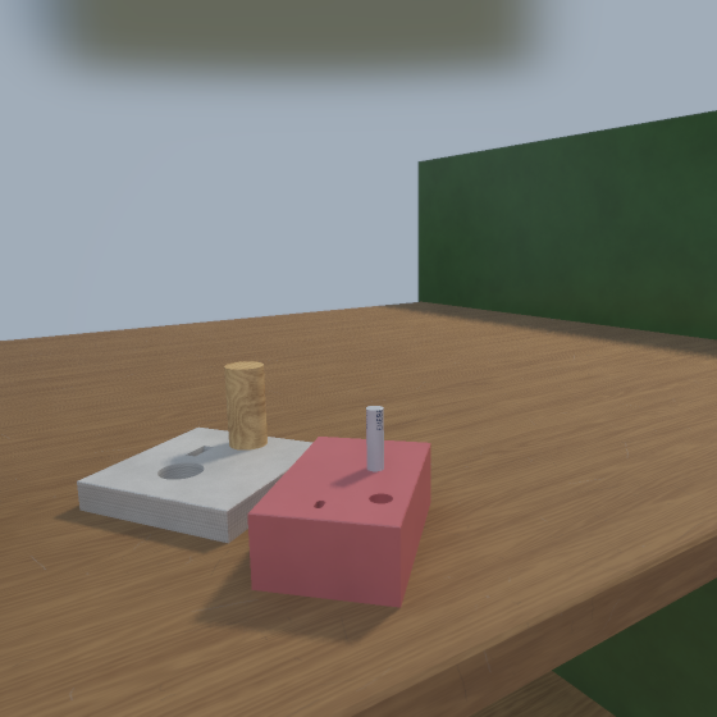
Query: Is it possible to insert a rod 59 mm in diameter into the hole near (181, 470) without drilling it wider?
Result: No
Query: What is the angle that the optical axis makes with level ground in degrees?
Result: 11 deg
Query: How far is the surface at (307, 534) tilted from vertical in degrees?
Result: 0 deg
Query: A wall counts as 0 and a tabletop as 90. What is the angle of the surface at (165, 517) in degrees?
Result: 0 deg
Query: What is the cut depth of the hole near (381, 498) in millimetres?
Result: 5 mm
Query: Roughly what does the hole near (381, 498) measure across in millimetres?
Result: 11 mm
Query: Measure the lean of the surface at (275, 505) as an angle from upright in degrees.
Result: 90 deg
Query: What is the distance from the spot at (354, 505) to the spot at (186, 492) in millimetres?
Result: 115 mm
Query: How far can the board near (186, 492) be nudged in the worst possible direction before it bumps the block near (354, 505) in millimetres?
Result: 15 mm
